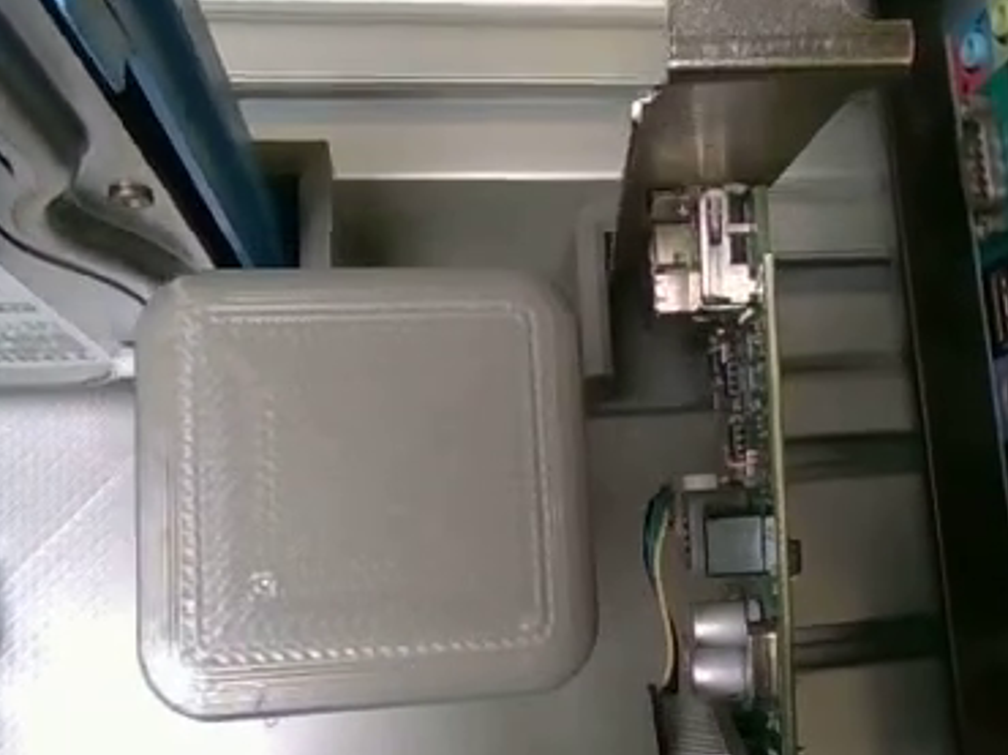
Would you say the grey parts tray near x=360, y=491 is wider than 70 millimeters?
No
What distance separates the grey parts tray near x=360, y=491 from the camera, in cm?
~6.7 centimeters
